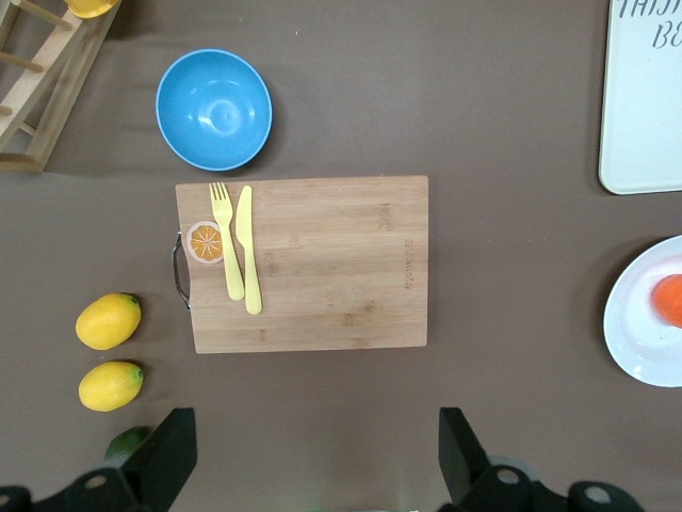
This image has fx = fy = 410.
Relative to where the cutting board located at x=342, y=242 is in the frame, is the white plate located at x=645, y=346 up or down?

down

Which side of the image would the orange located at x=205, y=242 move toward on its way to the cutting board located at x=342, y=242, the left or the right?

right

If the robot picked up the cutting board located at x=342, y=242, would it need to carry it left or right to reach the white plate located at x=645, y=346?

right

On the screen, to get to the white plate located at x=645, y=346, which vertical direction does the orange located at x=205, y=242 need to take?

down

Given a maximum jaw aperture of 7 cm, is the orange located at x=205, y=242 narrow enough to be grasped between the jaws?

Yes

